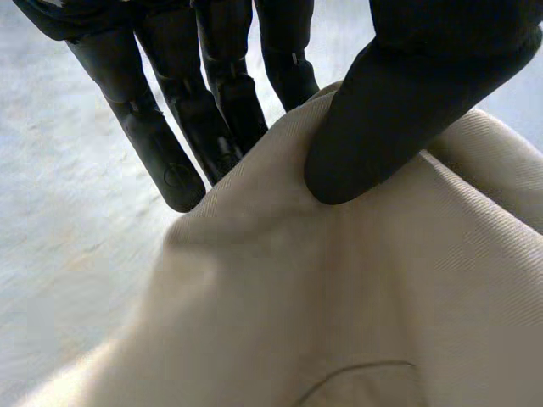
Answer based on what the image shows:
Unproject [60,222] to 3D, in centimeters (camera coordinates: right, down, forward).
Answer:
(-38.0, 2.9, 59.3)

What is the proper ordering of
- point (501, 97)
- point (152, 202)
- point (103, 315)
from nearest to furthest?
point (103, 315) < point (152, 202) < point (501, 97)

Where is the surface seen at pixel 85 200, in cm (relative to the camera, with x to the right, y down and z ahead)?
(-35.0, -1.1, 62.0)

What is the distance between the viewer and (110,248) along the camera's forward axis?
0.581m

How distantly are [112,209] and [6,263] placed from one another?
183 mm

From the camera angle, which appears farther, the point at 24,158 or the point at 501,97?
the point at 501,97

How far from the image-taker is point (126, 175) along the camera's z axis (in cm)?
65.6

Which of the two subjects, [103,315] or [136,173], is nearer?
[103,315]

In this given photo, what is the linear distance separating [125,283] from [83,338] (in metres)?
0.098

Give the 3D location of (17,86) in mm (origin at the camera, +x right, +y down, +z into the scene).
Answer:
(-567, -266, 735)

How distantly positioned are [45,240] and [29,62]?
0.480 m

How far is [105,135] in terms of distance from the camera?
69.9 centimetres

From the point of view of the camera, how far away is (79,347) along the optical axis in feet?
1.638

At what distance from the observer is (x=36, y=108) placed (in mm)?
711

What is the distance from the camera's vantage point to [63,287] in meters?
0.539

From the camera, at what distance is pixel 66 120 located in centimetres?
70.5

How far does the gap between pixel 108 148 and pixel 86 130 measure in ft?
0.235

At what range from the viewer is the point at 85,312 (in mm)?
524

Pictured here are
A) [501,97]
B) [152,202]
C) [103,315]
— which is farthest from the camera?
[501,97]

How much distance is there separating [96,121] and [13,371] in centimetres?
48.4

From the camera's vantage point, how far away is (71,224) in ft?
1.946

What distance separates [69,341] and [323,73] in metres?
0.808
